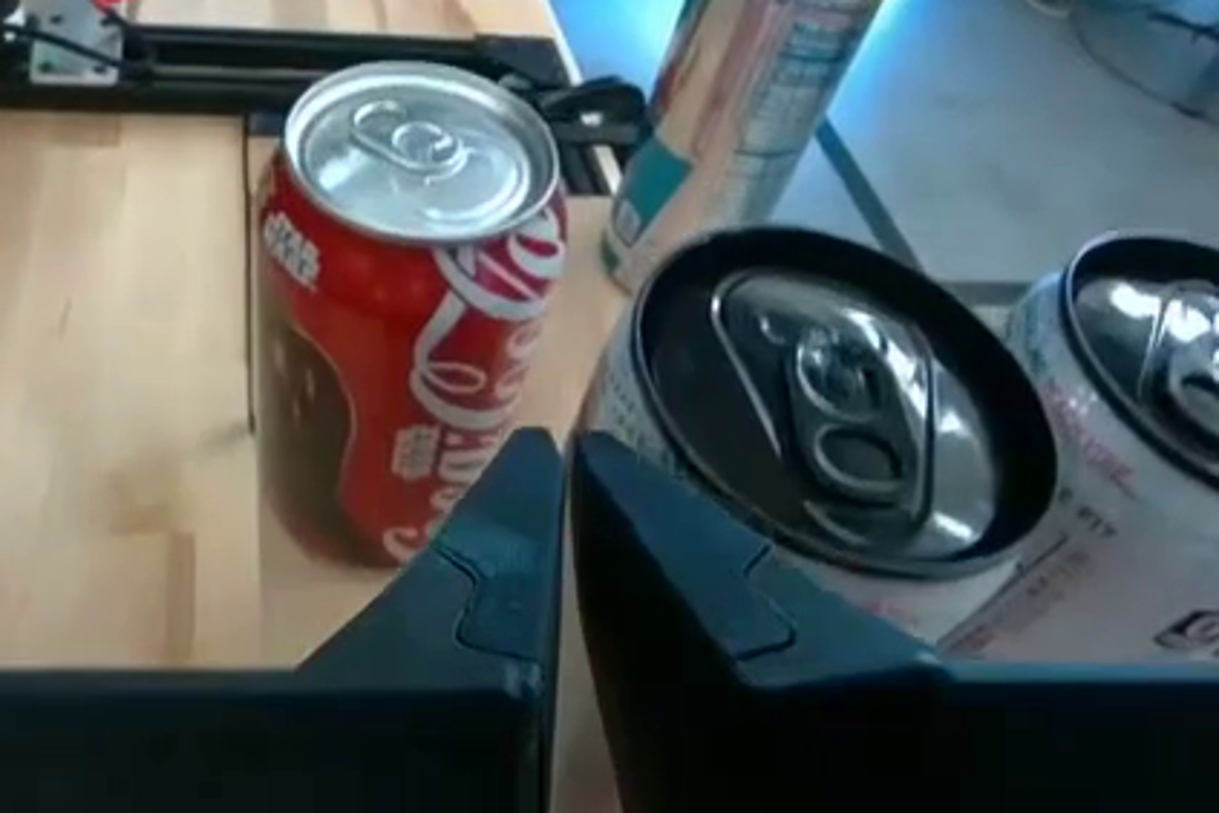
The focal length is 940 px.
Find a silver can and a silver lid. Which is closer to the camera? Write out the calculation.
Silver can: pixel (816, 387), depth ≈ 11.2 cm
Silver lid: pixel (419, 142), depth ≈ 18.8 cm
Depths: 11.2 < 18.8
Closer to the camera: silver can
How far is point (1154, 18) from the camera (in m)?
2.987
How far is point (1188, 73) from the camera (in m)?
2.763
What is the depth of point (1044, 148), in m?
2.396
